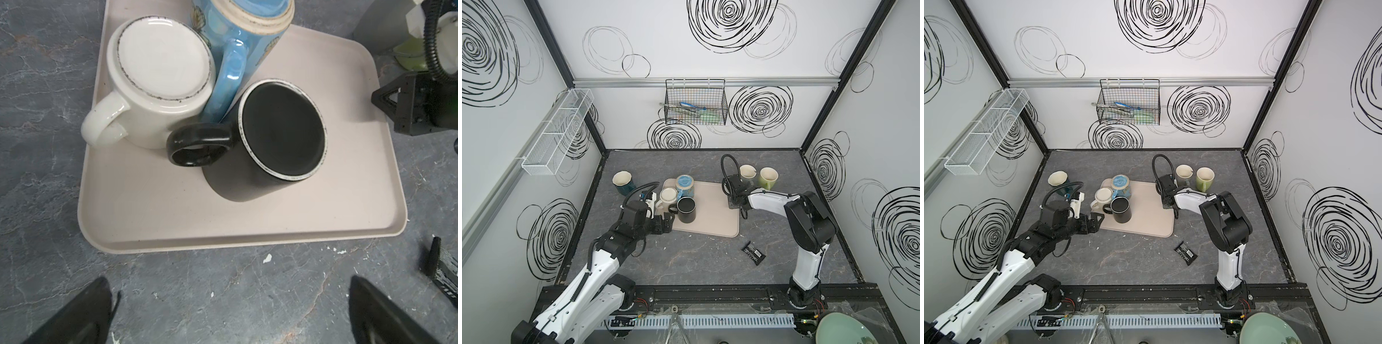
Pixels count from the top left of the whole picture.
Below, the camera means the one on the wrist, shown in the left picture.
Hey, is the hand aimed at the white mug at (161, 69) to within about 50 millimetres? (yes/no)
No.
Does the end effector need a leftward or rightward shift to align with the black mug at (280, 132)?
right
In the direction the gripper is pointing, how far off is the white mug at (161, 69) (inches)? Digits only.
5.2
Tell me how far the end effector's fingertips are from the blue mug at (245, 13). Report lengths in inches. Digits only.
6.9
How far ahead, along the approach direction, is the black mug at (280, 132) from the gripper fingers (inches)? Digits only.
4.6
